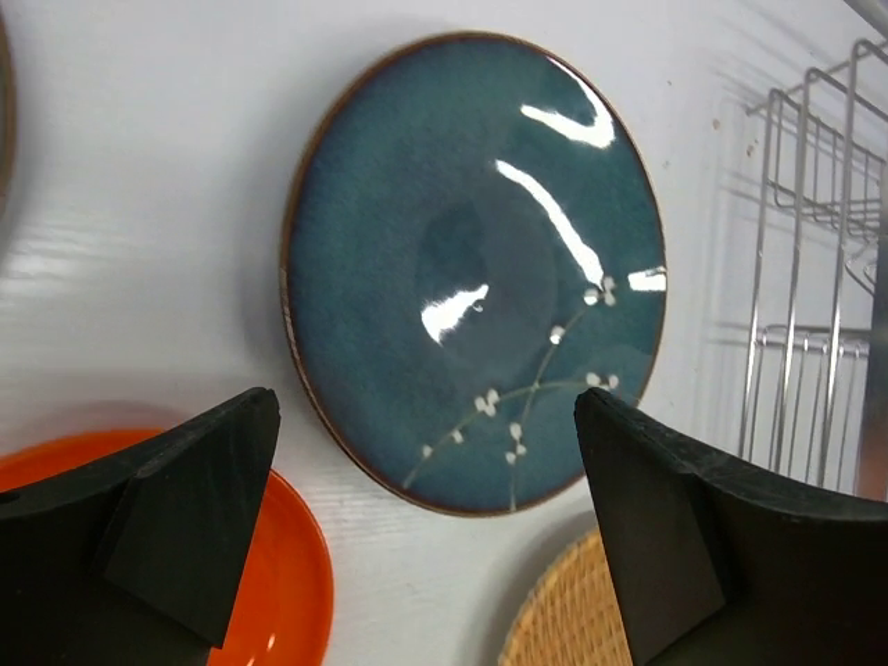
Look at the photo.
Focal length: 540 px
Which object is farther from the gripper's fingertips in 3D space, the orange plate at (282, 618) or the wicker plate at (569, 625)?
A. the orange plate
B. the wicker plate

B.

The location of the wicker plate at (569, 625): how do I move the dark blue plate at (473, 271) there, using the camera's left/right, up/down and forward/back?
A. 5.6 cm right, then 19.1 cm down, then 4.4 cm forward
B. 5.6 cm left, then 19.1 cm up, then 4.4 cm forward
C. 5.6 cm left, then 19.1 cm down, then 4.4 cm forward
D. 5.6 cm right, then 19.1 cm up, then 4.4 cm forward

A.

